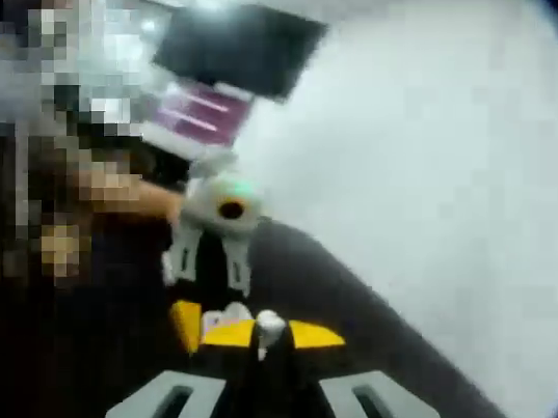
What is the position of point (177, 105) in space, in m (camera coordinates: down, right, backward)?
(-0.421, -0.400, -0.741)

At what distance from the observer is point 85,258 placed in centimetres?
16.0

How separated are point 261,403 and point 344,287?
0.42m

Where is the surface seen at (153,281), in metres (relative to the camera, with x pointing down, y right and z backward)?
(0.078, -0.137, -0.201)

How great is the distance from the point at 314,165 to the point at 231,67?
569 millimetres

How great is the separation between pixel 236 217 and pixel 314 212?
0.73 metres

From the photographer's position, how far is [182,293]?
0.553 ft

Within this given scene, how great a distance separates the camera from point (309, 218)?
93.9 cm

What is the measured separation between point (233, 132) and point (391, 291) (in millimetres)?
728

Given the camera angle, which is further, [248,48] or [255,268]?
[248,48]

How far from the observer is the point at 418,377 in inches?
8.91

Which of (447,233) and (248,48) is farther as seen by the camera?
(248,48)

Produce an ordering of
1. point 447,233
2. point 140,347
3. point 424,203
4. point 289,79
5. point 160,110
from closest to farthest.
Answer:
point 140,347
point 447,233
point 424,203
point 289,79
point 160,110

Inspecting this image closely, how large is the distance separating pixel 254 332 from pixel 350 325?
301 mm

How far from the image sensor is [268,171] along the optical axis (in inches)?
54.11

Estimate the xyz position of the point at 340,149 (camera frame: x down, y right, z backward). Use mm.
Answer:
(-255, 262, -893)

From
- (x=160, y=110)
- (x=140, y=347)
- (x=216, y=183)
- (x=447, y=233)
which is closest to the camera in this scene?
(x=140, y=347)

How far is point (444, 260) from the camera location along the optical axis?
0.45 meters

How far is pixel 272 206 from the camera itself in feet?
3.96

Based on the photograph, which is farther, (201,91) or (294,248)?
(201,91)

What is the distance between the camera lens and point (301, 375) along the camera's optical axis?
0.190 feet

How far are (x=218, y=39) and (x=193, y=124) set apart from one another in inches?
14.54

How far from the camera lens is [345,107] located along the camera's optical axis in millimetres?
927
